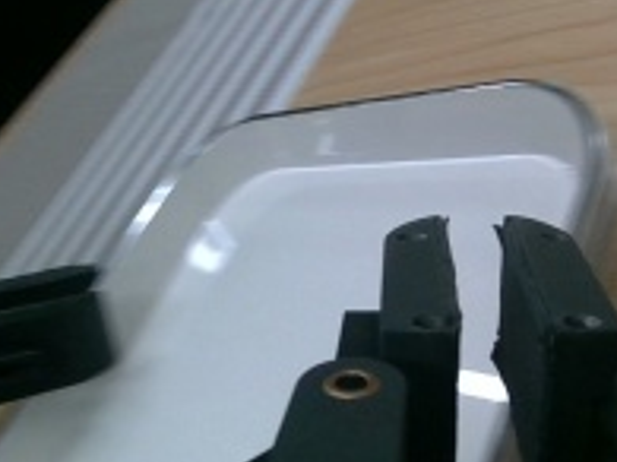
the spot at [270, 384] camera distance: 182 millimetres
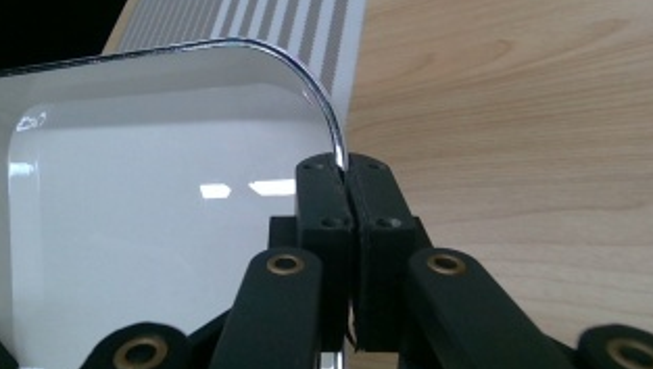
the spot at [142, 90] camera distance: 171 millimetres
